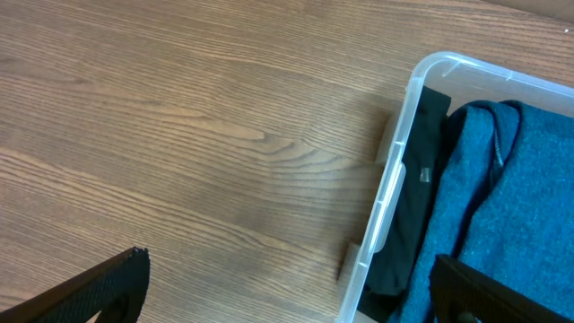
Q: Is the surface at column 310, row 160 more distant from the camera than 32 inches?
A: no
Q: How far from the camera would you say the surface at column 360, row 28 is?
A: ~15.4 inches
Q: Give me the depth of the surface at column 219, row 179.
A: ~14.8 inches
